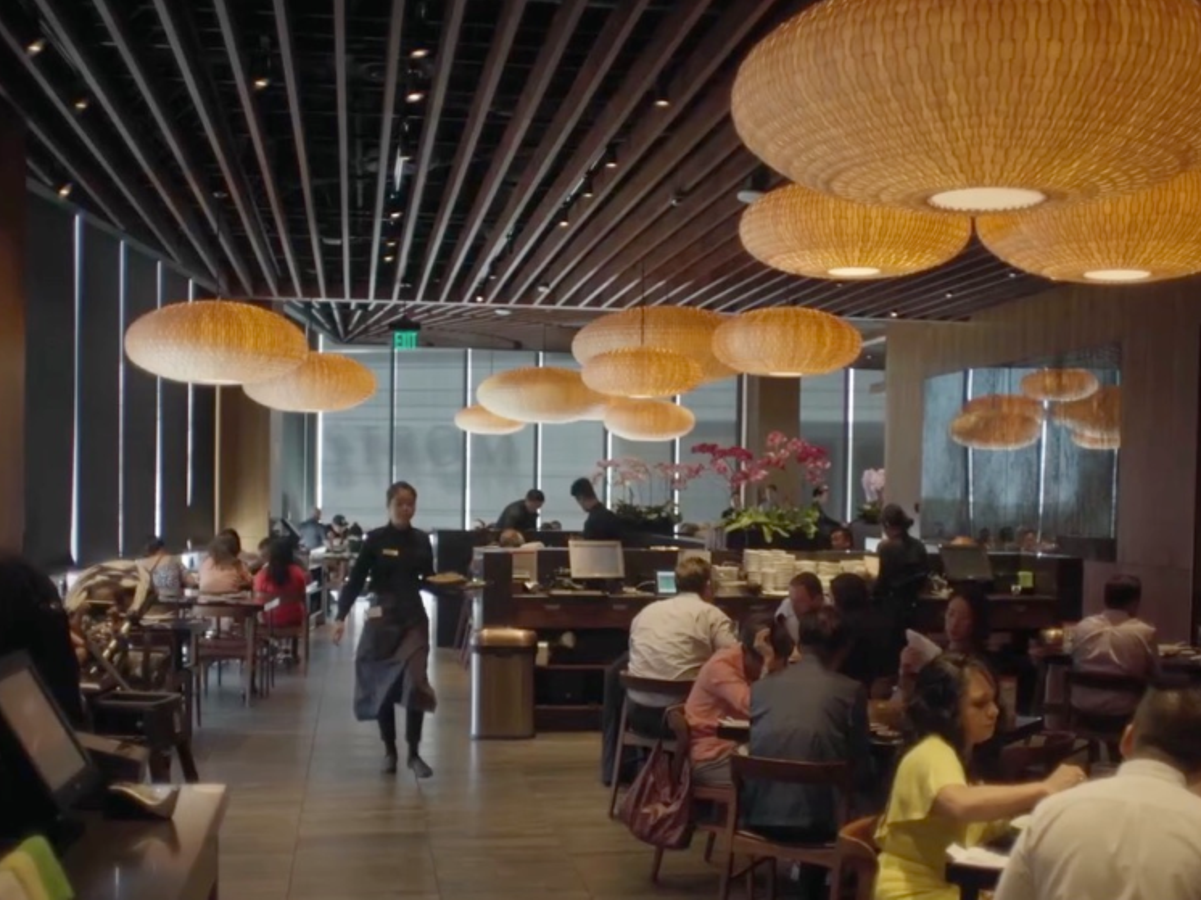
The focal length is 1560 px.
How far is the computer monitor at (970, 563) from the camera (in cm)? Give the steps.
Edges: (942, 563), (991, 563)
Real span ≈ 35.9 cm
Span in pixels = 991 - 942 = 49 px
Depth = focal length * real span / span in pixels = 1560 * 35.9 / 49 = 1142.9 cm
